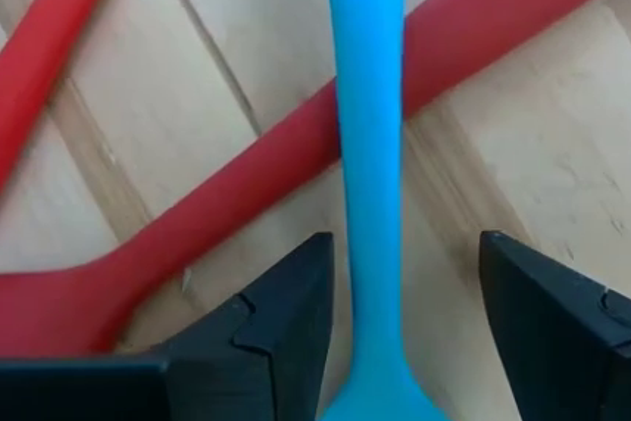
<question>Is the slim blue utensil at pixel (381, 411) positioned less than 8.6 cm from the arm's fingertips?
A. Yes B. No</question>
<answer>A. Yes</answer>
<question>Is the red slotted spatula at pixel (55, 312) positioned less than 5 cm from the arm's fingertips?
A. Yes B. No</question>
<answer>B. No</answer>
